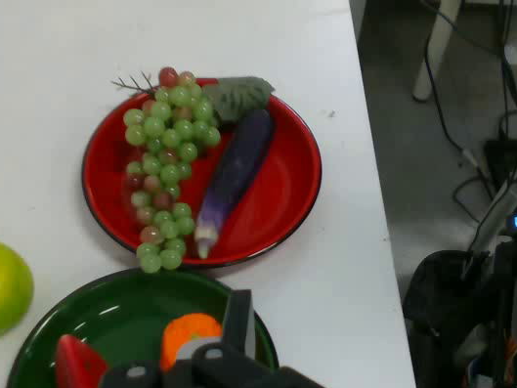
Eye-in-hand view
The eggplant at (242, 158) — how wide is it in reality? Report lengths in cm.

3.3 cm

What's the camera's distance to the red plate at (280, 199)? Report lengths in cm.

61.9 cm

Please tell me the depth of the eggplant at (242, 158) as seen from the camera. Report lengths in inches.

23.6 in

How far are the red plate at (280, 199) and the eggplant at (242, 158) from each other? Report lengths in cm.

5.8 cm

